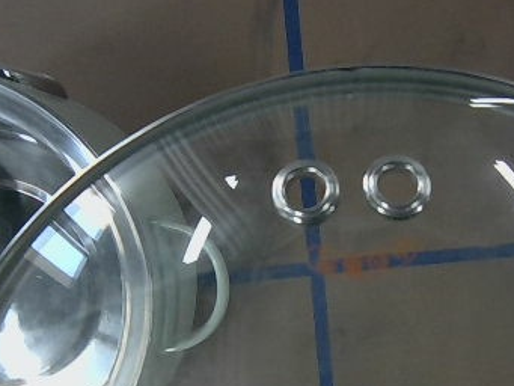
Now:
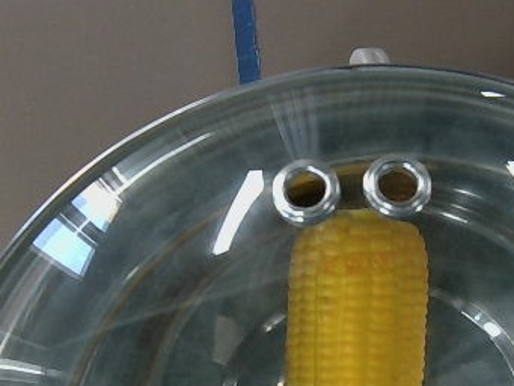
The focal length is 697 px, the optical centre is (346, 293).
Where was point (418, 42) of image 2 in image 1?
[46, 23]
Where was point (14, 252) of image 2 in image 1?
out of view
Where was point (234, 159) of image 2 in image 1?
out of view
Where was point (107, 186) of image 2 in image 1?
out of view
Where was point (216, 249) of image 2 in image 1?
out of view
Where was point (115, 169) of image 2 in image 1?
out of view
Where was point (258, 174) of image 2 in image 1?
out of view
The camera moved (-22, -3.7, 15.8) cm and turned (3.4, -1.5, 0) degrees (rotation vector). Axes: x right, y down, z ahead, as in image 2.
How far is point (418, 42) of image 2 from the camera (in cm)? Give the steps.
In image 1: (46, 23)
Lens distortion: small
With the camera's turn undone = (46, 23) rotated by (-3.4, 1.5, 0) degrees = (73, 72)
Shift in x = 73 - 418 = -345 px
Pixels from centre = 73 - 346 = -273 px
Depth = (focal length * move right - pixels from centre * move ahead) / shift = (697 * (-22) - (-273) * 15.8) / (-345) = (-15334 - (-4313.4)) / (-345) = -11020.6 / (-345) = 31.9 cm
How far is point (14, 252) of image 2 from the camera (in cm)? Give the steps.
In image 1: out of view, so can't triangulate
Estimated depth: about 17.4 cm
